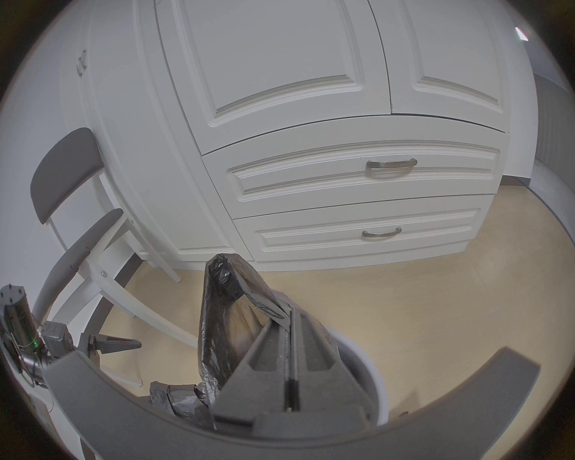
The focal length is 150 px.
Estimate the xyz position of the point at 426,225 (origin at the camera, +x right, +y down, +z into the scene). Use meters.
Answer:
(0.382, -0.012, 0.339)

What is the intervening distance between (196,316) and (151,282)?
47.2 cm

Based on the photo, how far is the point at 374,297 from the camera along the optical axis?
15.95 inches

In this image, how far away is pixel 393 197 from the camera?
0.307 m

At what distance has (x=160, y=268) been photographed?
747mm

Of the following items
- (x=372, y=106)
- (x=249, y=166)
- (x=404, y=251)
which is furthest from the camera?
(x=404, y=251)

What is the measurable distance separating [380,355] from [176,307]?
0.744 metres

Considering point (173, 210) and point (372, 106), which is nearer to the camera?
point (372, 106)

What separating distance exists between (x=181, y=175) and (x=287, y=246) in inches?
13.94

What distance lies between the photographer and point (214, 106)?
23.3 centimetres

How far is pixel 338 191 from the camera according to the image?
32.2 cm

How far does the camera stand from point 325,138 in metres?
0.255

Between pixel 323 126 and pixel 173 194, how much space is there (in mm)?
430

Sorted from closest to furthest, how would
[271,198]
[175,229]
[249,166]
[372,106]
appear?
[372,106] → [249,166] → [271,198] → [175,229]

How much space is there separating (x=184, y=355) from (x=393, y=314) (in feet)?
2.186

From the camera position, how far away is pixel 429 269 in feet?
1.317

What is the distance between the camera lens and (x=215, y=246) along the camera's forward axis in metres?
0.510

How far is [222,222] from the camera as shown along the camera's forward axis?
42.9 cm

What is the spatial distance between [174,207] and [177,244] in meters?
0.205

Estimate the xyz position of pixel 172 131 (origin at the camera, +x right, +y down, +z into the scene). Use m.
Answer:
(-0.264, -0.226, 0.264)

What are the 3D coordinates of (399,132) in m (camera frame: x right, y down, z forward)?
(0.207, -0.181, 0.220)

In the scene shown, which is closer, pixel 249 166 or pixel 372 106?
pixel 372 106

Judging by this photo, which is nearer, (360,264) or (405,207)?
(405,207)
